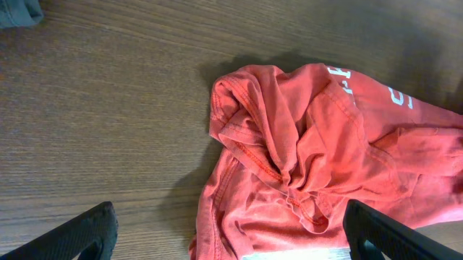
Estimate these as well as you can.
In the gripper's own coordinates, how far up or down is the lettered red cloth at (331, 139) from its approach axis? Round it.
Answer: Down 4 centimetres
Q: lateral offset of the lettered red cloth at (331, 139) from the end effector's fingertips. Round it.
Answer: Right 10 centimetres
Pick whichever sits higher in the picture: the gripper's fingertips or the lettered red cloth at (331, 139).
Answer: The lettered red cloth at (331, 139)
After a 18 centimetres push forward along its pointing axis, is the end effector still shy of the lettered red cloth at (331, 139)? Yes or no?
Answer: No
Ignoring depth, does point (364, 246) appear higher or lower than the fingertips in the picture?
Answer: Lower
